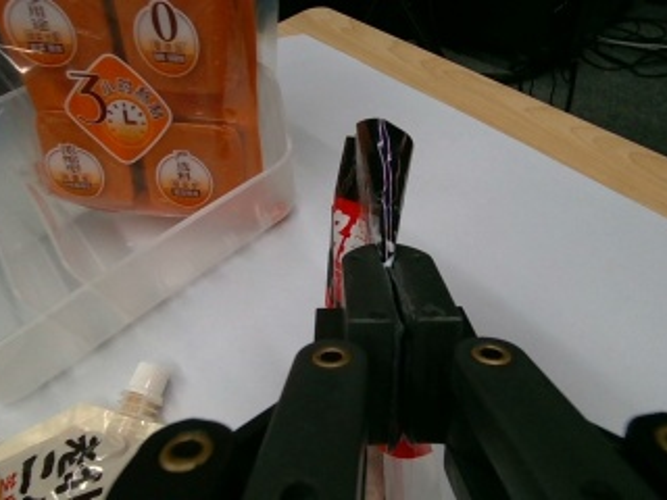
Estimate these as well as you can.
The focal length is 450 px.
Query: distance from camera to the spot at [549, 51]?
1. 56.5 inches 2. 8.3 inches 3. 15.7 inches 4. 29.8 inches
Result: 1.
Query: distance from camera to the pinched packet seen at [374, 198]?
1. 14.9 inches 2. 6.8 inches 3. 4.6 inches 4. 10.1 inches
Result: 3.
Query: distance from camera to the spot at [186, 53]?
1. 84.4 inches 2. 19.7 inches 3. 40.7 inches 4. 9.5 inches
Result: 4.
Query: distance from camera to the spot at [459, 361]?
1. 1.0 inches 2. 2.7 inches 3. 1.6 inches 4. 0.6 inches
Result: 2.
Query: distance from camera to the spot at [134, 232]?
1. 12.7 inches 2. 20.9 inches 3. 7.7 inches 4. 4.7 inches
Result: 1.
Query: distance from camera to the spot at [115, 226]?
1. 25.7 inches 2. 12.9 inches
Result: 2.
